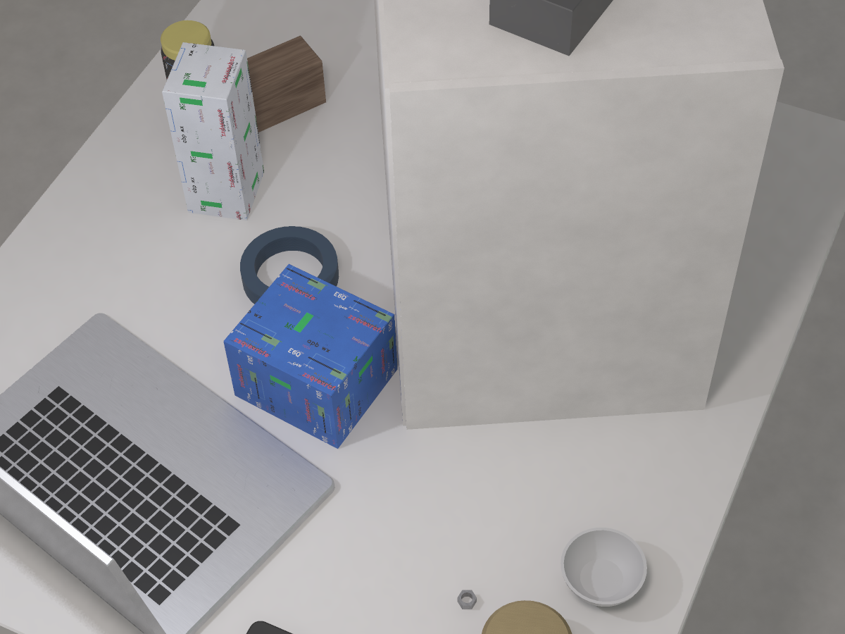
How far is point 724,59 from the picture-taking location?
3.905 feet

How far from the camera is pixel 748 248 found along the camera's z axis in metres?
1.696

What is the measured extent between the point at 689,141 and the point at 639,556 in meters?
0.420

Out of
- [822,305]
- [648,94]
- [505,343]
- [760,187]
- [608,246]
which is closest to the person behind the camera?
[648,94]

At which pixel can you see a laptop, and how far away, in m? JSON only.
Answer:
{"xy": [146, 479], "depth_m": 1.514}

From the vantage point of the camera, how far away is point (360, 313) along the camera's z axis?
5.011 feet

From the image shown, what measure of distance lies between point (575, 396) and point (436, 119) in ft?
1.416

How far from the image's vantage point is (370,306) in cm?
153.2

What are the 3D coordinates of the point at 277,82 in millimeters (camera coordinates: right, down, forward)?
(-171, -276, 1775)

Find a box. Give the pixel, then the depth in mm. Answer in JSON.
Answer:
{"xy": [312, 355], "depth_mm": 1497}

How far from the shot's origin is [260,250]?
167.9 centimetres

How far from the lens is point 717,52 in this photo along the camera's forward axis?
1195mm

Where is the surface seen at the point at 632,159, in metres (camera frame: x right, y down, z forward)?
(0.175, -0.131, 1.255)

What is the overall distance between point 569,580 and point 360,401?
284mm

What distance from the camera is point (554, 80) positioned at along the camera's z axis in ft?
3.868

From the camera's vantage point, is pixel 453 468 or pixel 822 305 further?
pixel 822 305

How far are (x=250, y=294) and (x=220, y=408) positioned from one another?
15.0 centimetres

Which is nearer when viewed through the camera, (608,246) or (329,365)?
(608,246)

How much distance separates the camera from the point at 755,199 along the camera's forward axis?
1.740m
